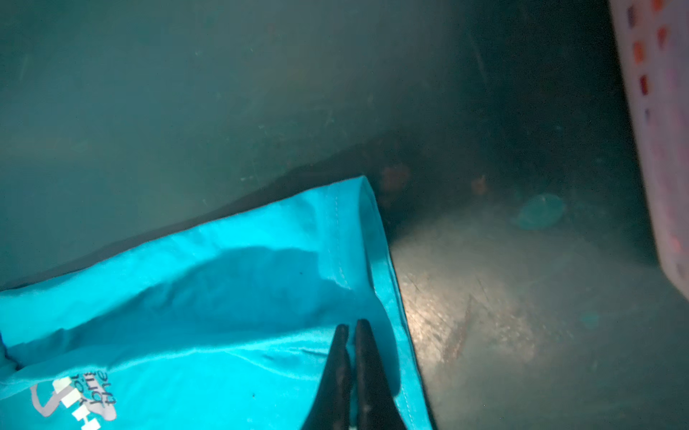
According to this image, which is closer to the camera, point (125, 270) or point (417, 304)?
point (417, 304)

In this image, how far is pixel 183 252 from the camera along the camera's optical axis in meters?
0.16

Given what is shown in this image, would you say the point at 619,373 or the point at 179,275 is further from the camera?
the point at 179,275

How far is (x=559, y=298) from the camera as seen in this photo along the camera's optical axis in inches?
4.54

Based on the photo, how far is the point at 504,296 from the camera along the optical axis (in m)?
0.12

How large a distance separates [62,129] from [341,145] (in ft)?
0.72

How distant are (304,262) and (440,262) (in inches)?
2.96

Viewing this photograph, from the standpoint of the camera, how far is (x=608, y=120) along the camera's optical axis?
100 millimetres

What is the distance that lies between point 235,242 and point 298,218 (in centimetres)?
4.8

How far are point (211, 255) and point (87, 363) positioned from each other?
145 millimetres

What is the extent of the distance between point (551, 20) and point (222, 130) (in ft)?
0.56

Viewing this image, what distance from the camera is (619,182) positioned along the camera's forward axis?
102 millimetres

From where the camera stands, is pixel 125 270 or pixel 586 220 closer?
pixel 586 220

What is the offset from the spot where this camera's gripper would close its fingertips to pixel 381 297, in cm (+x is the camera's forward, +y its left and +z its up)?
(4.0, -2.1, 0.1)

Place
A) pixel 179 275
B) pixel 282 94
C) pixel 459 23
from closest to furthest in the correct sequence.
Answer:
pixel 459 23 → pixel 282 94 → pixel 179 275

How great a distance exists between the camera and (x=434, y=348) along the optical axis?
135 millimetres

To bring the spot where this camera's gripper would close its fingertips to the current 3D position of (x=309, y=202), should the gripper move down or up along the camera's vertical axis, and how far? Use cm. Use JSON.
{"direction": "up", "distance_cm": 5.0}

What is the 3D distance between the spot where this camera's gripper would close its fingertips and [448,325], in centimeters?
6.9

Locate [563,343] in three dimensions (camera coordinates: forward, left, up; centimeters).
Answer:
(11.8, -10.6, -6.5)

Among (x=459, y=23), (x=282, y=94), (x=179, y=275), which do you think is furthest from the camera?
(x=179, y=275)

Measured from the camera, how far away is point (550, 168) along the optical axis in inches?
4.24

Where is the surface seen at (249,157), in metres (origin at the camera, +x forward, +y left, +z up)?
(0.145, 0.057, 0.025)

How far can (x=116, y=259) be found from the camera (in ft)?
0.59

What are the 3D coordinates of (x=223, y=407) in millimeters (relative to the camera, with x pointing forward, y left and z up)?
(171, 87, -137)

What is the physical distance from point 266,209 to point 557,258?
0.491 ft

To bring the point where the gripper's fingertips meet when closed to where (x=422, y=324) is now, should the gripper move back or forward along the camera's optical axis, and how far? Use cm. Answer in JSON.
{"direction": "forward", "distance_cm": 4.0}

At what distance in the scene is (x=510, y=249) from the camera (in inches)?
4.61
